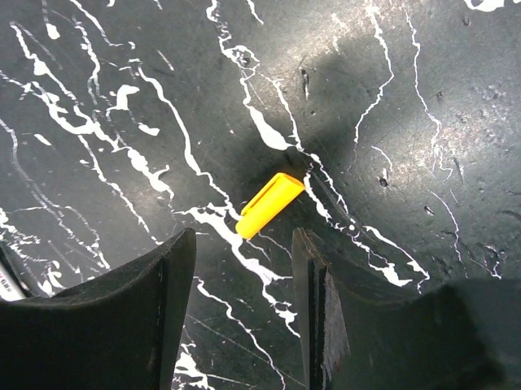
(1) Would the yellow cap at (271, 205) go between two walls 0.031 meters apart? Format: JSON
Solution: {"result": true}
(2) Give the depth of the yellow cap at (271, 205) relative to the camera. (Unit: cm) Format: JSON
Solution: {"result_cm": 15.8}
